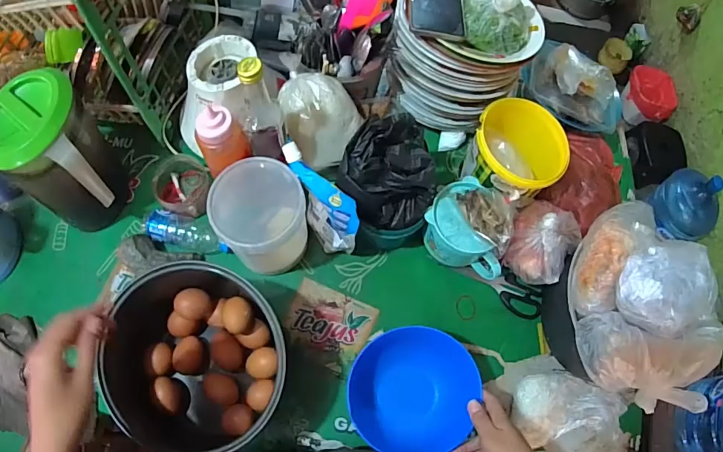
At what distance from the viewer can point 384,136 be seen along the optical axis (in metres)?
0.59

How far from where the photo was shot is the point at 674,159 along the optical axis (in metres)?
1.41

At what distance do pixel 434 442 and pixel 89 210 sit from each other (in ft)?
1.93

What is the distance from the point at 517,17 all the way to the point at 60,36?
743mm

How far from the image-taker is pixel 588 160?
0.69m

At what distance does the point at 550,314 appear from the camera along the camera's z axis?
629 millimetres

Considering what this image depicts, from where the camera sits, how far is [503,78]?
0.63 metres

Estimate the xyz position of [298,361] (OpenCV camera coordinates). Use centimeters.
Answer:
(-9.0, 19.3, 63.2)

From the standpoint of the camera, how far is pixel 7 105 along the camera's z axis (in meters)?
0.46

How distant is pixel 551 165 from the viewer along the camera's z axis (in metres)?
0.62

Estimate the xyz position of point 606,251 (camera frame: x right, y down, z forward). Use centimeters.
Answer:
(30.6, 3.3, 51.5)

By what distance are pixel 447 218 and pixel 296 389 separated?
32.3 centimetres

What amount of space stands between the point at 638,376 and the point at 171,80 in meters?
0.81

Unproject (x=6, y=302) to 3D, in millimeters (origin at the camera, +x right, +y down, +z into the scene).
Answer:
(-631, 138, 624)

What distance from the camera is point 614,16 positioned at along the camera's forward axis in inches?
82.60

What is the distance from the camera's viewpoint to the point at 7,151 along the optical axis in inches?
17.51
